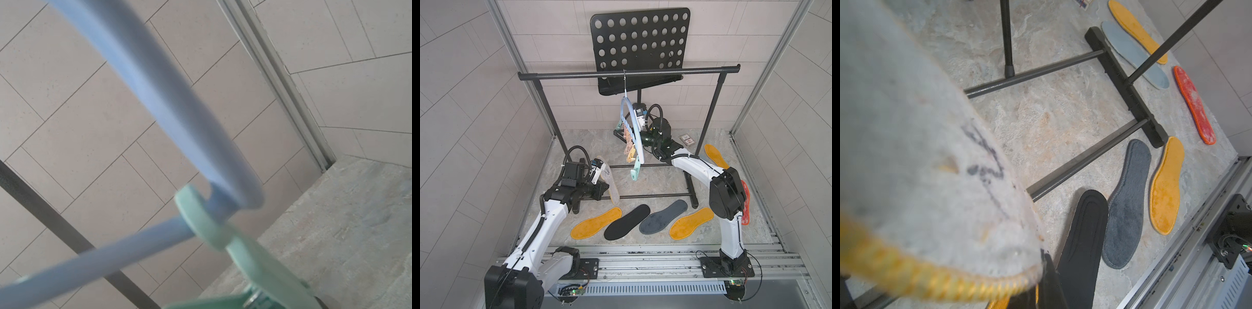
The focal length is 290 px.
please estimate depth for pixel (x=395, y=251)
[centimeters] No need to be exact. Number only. 42
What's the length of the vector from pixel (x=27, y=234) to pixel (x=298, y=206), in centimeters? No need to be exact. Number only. 54
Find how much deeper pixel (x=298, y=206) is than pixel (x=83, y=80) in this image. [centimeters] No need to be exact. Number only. 8
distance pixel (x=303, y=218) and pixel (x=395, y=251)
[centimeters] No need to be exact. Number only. 17
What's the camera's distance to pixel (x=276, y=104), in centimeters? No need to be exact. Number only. 63
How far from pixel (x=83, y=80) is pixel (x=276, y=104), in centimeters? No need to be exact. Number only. 38
